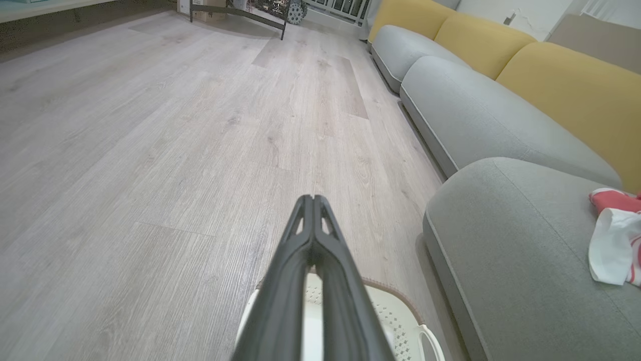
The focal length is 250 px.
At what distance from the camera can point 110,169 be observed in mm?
645

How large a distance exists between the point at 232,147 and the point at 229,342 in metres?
0.597

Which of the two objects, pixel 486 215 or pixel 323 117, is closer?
pixel 486 215

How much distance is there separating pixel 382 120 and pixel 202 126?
980mm

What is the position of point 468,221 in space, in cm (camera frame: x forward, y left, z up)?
(55.6, -34.4, -11.4)

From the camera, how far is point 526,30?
1864 millimetres

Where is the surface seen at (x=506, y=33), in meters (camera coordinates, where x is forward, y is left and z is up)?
(1.680, -1.328, 0.975)

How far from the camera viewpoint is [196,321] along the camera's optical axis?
44.7 centimetres

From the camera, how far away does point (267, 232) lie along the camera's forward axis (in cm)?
63.8

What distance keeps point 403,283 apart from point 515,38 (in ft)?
6.260

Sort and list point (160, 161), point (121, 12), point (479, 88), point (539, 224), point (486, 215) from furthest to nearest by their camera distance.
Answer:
point (121, 12) → point (479, 88) → point (160, 161) → point (486, 215) → point (539, 224)

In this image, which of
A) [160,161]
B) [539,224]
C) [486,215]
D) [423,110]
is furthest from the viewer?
[423,110]

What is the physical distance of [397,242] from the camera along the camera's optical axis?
29.25 inches

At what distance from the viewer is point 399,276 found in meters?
0.653

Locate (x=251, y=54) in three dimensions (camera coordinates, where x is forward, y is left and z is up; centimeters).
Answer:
(162.3, 44.5, 77.4)

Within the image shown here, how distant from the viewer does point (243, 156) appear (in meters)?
0.839

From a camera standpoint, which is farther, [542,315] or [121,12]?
[121,12]

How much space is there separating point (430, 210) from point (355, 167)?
1.193ft

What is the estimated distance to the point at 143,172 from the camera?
0.671m

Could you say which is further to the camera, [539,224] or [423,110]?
[423,110]

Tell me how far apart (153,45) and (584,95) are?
87.15 inches

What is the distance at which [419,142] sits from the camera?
53.53 inches

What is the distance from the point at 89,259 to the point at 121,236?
69mm
